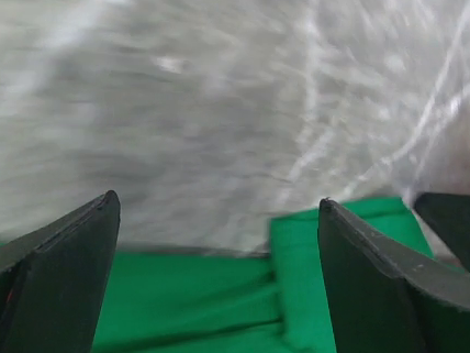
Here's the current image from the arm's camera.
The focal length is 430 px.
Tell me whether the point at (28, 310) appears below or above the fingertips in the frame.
Below.

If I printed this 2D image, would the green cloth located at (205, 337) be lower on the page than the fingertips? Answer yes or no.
Yes.

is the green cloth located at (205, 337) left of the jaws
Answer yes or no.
Yes.

